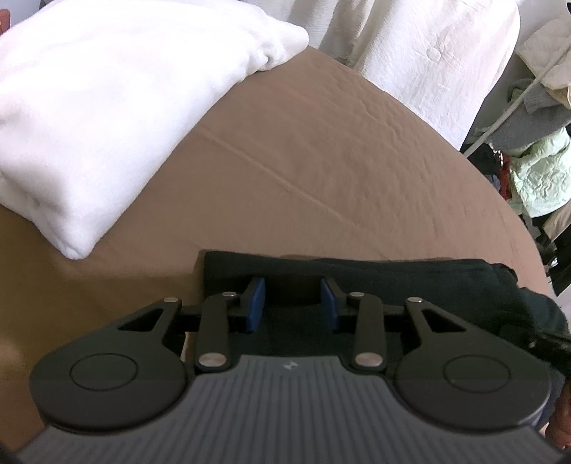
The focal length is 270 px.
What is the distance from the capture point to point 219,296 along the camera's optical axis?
10.3 cm

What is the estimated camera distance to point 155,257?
130 mm

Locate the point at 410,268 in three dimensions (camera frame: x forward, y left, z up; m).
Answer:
(0.199, -0.099, -0.030)

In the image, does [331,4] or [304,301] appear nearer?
[304,301]

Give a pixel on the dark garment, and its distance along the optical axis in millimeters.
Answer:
(392, 281), 182 millimeters

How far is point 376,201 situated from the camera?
0.786 ft

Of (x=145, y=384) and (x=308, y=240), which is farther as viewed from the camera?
(x=308, y=240)

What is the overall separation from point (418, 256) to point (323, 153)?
0.434 ft

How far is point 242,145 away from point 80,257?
0.145 meters

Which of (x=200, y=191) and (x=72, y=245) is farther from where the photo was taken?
(x=200, y=191)

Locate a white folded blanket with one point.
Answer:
(106, 106)

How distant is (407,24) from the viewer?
0.419 meters

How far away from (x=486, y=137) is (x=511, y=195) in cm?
36.1

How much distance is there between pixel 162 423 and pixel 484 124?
4.280 feet

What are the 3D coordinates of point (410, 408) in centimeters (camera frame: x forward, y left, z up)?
(4.5, -2.7, -3.9)

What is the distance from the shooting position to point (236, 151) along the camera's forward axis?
7.73 inches

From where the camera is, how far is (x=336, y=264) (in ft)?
0.593

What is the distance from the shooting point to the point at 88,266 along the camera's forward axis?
0.365 ft

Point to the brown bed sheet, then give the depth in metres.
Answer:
[321, 150], 0.245 metres

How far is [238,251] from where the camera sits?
0.156 metres
